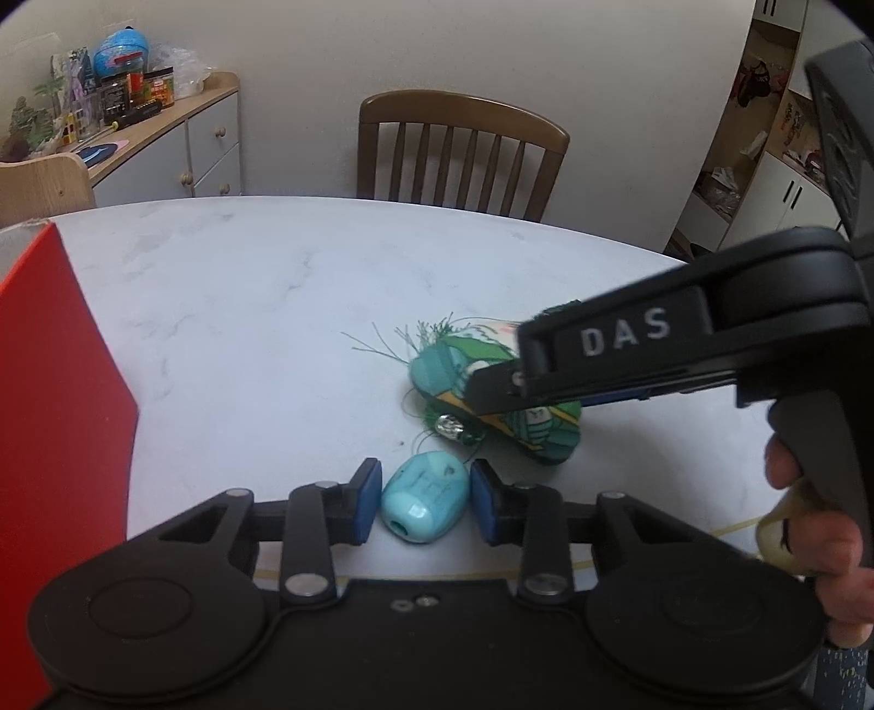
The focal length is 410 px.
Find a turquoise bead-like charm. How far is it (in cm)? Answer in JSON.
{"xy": [426, 506], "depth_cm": 14.3}
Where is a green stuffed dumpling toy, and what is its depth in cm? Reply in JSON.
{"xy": [448, 372], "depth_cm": 16.3}
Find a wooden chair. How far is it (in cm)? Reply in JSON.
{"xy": [461, 111], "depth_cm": 71.3}
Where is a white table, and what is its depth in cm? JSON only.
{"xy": [263, 306], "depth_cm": 22.7}
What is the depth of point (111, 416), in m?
0.133
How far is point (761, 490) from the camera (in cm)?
18.9
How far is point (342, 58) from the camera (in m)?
0.675
